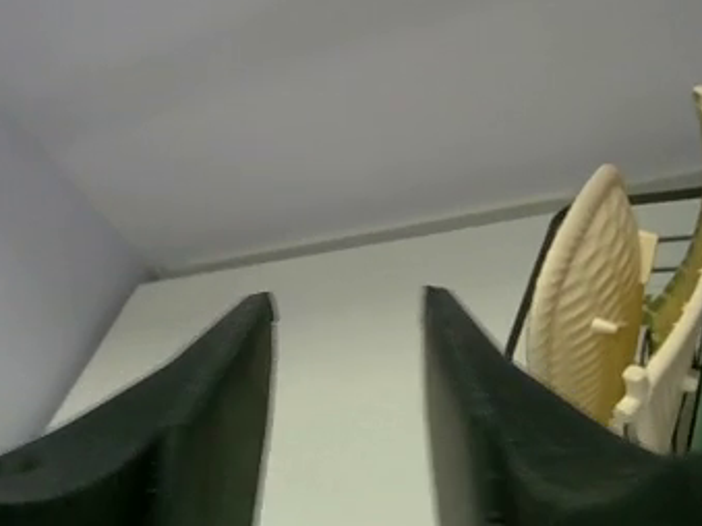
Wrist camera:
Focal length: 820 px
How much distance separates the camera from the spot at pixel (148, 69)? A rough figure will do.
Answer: 885 millimeters.
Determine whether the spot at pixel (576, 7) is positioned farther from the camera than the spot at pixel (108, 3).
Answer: No.
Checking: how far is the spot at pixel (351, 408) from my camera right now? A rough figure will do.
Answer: 718 millimeters.
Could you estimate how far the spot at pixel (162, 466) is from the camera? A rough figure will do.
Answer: 73 millimeters.
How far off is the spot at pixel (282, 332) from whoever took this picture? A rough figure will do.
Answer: 847 millimeters.
